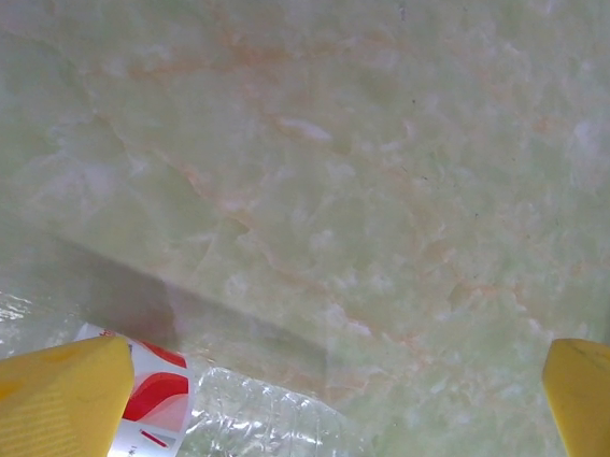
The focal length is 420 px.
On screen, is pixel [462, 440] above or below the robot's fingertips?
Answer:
Pixel [462, 440] appears below the robot's fingertips in the picture.
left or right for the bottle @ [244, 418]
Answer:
I'm going with left.
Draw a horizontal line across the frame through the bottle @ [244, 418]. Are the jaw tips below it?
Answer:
No.
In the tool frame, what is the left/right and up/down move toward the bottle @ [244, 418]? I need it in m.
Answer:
It's 0.051 m left and 0.148 m down.
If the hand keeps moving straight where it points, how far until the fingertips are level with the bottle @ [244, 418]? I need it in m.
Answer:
Approximately 0.075 m.
